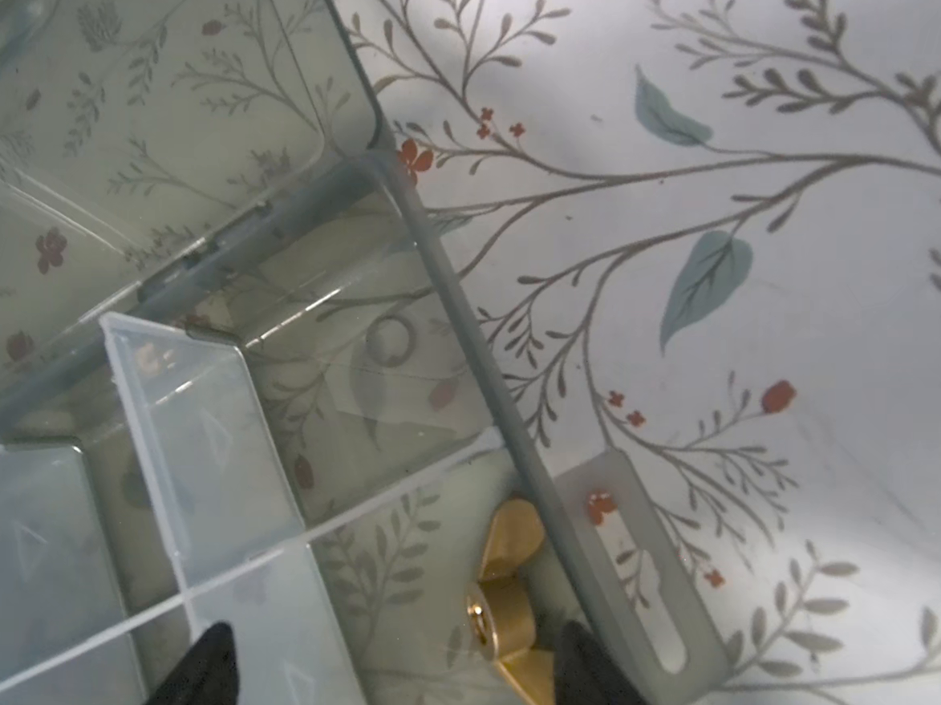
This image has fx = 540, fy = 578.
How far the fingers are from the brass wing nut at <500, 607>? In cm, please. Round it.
4
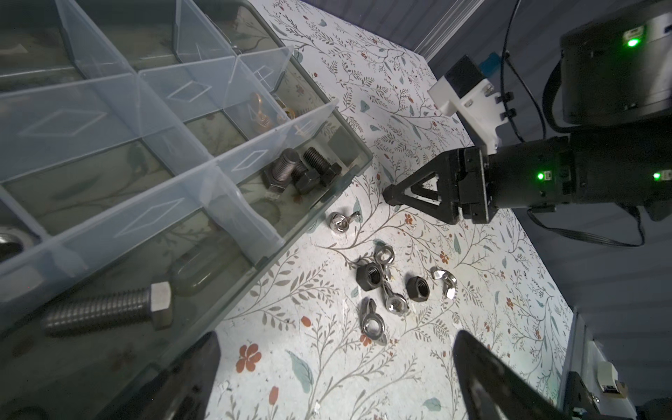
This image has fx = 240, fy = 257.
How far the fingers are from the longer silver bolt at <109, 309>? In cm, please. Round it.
12
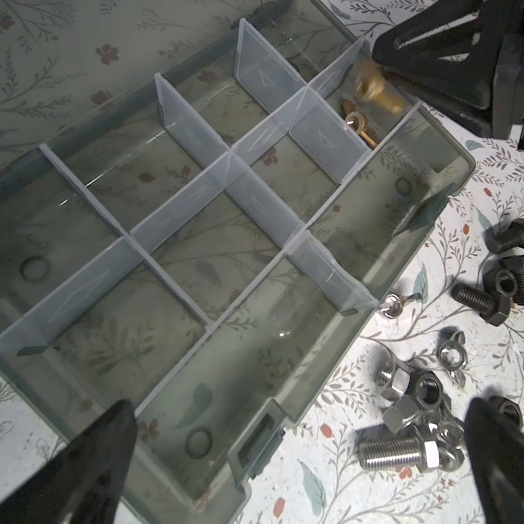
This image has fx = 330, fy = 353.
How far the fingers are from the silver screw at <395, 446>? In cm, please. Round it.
16
